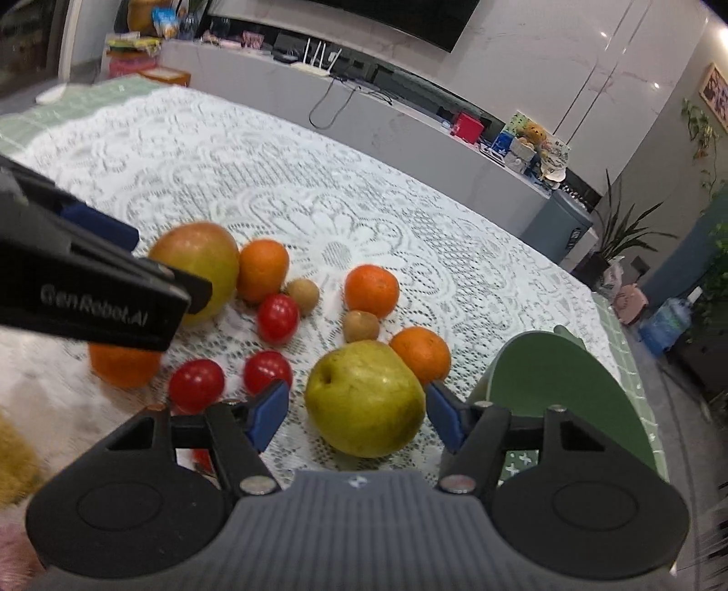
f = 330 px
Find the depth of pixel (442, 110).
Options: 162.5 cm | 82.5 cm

162.5 cm

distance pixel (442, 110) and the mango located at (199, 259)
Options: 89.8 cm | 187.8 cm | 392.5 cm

187.8 cm

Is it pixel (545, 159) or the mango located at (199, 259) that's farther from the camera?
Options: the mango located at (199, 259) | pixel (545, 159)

pixel (545, 159)

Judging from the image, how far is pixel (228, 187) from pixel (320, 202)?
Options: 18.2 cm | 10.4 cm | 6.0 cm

10.4 cm

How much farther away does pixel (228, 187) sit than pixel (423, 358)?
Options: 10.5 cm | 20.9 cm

10.5 cm

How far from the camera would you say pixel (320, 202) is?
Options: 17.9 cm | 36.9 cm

36.9 cm

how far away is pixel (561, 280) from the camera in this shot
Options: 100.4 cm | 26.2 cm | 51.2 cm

51.2 cm

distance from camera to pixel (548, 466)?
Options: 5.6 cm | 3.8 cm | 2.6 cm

5.6 cm

